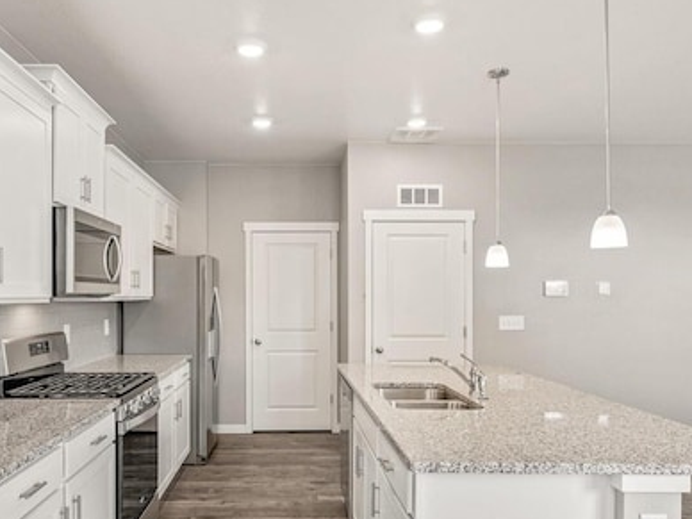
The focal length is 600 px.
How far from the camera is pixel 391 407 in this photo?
261 cm

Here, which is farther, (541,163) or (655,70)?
(541,163)

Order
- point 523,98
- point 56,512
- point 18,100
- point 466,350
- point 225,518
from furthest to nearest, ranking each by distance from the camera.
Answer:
point 466,350 → point 523,98 → point 225,518 → point 18,100 → point 56,512

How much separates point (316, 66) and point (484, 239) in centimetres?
253

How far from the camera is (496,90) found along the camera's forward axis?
3967 millimetres

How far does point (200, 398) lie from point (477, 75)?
10.3ft

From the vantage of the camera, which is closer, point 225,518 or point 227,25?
point 227,25

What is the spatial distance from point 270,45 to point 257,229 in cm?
292

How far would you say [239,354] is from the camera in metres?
5.80

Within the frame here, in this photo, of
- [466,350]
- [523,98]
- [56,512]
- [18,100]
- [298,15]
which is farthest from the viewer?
[466,350]

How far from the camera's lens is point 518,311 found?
537cm

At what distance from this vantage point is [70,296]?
274 centimetres

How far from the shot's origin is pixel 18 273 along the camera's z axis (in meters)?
2.29

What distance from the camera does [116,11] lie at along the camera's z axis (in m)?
2.67

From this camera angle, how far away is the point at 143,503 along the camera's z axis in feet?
9.74

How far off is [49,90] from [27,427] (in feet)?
5.03

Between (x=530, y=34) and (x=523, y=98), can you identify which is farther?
(x=523, y=98)

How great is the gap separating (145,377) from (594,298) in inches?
157

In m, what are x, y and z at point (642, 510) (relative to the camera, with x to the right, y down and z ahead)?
(0.86, 0.74, 1.84)

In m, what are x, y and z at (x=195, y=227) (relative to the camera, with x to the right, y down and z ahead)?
(-1.48, -0.31, 5.76)

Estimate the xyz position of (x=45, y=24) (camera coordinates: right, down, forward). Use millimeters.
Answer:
(-1420, -1111, 2742)

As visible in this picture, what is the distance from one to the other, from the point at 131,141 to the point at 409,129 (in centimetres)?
231

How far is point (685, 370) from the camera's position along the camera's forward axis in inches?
219
